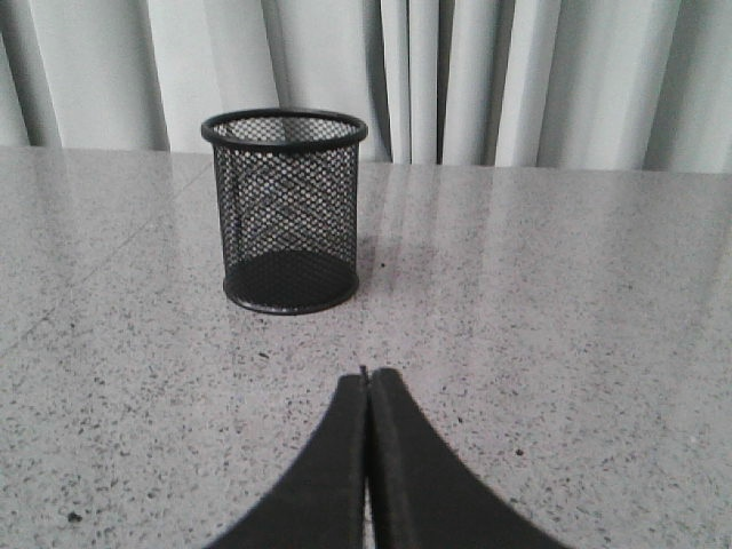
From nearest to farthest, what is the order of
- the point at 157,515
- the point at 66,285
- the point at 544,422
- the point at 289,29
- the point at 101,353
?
the point at 157,515, the point at 544,422, the point at 101,353, the point at 66,285, the point at 289,29

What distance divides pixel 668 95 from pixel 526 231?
29.2 cm

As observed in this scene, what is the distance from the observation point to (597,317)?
317 millimetres

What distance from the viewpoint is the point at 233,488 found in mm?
201

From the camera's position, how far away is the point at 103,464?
0.209m

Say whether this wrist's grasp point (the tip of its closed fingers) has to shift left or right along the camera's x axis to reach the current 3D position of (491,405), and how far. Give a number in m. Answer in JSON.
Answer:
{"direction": "right", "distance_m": 0.052}

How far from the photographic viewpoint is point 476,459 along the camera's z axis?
216 millimetres

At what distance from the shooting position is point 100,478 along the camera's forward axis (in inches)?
8.00

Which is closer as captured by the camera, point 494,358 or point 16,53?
point 494,358

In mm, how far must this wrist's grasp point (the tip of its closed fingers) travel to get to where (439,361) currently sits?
161

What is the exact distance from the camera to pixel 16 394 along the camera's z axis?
244mm

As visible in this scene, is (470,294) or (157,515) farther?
(470,294)

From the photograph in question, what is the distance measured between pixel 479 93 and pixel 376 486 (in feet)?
1.805

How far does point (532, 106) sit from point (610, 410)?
1.349 feet

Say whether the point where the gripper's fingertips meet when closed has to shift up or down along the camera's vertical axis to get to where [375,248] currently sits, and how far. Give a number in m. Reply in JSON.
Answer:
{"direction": "up", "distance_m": 0.042}

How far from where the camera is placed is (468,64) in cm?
56.8

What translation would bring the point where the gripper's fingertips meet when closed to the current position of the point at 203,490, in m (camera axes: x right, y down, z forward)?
(-0.060, 0.049, 0.083)

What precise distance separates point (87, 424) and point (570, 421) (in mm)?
199

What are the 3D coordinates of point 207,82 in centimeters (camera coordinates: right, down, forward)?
(-17.1, -18.8, 59.0)

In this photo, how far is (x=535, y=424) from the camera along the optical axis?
0.235m

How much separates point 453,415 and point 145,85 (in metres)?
0.540

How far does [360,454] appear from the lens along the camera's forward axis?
0.268ft

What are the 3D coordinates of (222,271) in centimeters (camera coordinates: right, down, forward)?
(-9.4, 0.6, 35.7)

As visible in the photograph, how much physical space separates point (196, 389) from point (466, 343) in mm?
133

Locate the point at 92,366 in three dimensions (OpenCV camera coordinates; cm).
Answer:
(-13.0, 4.8, 26.3)

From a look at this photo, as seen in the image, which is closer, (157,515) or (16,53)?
(157,515)

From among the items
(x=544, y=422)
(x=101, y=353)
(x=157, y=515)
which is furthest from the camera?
(x=101, y=353)
